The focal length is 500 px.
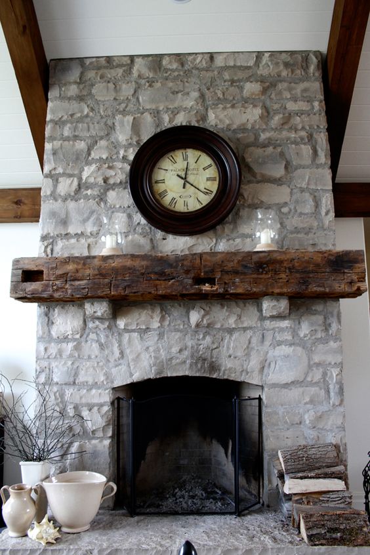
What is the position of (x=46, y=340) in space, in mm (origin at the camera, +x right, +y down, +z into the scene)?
(-792, 363, 2871)

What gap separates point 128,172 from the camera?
3000mm

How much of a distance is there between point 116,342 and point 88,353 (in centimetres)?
17

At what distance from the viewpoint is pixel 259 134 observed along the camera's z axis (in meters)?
3.03

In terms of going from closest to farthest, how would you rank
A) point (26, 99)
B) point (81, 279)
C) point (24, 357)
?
1. point (81, 279)
2. point (26, 99)
3. point (24, 357)

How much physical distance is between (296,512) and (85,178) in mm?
2161

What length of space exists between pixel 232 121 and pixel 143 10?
0.84 meters

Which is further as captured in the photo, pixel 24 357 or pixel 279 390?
pixel 24 357

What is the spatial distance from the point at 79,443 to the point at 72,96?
208 cm

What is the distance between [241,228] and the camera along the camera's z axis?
2934 millimetres

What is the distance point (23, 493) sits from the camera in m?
2.41

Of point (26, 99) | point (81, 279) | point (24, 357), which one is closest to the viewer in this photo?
point (81, 279)

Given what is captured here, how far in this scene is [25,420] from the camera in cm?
370

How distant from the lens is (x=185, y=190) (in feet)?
9.66

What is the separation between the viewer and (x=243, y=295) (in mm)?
2701

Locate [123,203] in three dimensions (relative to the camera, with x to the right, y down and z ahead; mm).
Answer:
(-370, -440, 2982)

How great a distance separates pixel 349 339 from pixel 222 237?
1.56m

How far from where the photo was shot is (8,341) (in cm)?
402

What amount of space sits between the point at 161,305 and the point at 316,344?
0.90 metres

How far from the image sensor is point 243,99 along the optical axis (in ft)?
10.0

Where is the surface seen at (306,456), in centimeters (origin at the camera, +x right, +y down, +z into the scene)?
(63, 93, 260)

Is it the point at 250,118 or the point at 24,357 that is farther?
the point at 24,357

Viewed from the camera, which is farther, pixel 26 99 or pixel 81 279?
pixel 26 99
